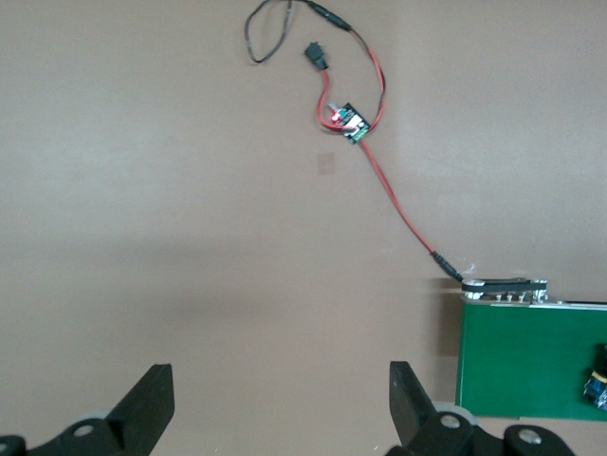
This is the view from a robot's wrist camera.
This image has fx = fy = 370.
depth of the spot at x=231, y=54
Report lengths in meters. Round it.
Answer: 0.52 meters
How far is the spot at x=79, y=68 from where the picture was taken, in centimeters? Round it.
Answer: 53 centimeters
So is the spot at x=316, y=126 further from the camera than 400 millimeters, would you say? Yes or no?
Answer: yes
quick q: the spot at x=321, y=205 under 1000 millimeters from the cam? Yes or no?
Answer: yes
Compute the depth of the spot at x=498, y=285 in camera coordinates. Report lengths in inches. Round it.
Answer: 19 inches
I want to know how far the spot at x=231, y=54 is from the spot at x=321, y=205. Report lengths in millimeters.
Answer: 250 millimeters
